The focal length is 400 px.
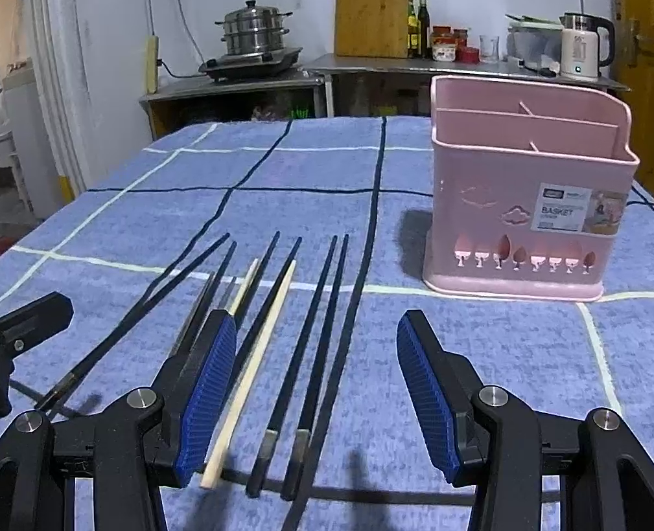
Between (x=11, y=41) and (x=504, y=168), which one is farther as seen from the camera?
(x=11, y=41)

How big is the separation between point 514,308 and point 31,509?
27.8 centimetres

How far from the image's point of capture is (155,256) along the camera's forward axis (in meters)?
0.344

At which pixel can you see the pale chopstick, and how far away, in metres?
(252,370), 0.233 metres

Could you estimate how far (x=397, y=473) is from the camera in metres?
0.170

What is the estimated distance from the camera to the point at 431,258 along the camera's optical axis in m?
0.287

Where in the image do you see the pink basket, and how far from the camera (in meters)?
(524, 201), 0.230 meters

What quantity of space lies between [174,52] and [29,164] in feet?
3.181

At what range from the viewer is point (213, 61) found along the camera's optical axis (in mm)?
1265

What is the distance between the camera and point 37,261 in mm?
342

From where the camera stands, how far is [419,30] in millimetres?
1400

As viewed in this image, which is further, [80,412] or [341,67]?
[341,67]

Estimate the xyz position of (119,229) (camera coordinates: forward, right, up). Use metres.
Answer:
(0.387, -0.223, 0.034)

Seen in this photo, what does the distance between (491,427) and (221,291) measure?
0.255 m

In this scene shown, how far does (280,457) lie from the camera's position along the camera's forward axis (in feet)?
0.600

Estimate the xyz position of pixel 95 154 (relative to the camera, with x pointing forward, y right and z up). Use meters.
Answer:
(1.210, -0.825, 0.378)

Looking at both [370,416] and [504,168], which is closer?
[370,416]

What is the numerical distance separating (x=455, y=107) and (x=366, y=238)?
0.135m

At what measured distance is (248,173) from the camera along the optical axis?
1.620 ft
